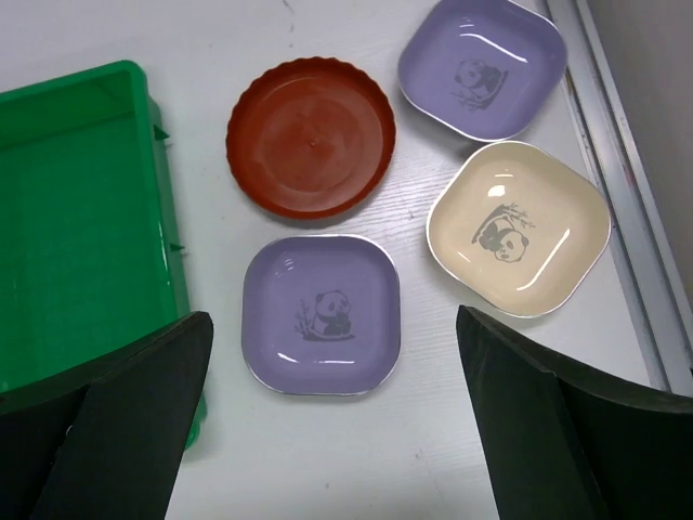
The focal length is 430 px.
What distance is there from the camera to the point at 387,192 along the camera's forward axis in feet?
1.41

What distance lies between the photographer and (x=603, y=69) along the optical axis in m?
0.44

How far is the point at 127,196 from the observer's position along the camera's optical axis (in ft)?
1.48

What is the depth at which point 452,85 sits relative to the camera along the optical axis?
17.32 inches

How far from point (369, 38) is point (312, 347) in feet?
1.08

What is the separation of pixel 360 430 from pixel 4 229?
431 mm

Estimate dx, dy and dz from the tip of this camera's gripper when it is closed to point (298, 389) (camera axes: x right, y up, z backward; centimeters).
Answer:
(-4.1, -9.8, -24.6)

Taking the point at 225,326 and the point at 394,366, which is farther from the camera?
the point at 225,326

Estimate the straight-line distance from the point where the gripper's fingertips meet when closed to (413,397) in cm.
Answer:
27.9

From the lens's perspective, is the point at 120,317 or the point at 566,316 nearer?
the point at 566,316

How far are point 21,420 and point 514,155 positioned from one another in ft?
1.38

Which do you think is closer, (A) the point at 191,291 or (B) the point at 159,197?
(B) the point at 159,197

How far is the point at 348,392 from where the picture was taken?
395mm

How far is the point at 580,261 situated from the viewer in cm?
40.1

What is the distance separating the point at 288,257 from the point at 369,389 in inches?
5.81

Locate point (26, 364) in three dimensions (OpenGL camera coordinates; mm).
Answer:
(-329, -104, -432)

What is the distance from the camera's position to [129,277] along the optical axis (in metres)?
0.44

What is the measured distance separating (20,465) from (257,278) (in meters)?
0.35

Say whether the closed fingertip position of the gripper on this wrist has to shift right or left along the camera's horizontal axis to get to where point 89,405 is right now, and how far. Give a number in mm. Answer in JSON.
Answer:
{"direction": "left", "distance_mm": 44}

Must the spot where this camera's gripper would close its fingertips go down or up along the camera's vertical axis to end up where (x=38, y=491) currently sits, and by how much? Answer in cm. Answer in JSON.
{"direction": "down", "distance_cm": 1.7}

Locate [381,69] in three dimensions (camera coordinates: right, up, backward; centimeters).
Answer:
(3.5, 20.4, -45.0)

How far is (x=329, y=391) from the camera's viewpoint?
398 millimetres

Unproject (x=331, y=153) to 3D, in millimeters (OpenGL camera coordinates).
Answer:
(-17, 113, -440)

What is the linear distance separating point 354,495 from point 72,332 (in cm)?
32.5

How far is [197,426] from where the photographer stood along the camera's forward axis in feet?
1.25
